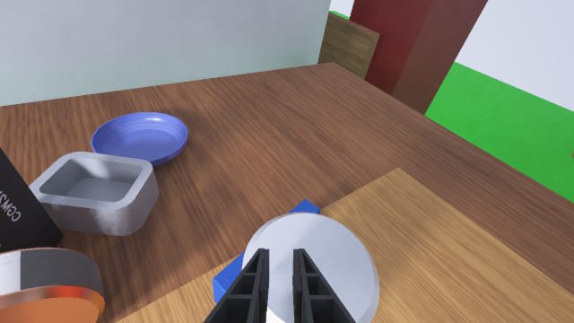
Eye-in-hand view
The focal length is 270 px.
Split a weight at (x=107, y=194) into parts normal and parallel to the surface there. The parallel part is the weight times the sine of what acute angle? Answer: ~0°
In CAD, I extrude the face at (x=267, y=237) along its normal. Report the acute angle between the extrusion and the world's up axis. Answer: ~0°
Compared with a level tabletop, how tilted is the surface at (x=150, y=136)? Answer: ~0°
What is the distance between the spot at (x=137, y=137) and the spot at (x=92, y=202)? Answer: ~14.6 centimeters
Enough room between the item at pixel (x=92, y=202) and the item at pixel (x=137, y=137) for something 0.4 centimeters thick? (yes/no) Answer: yes
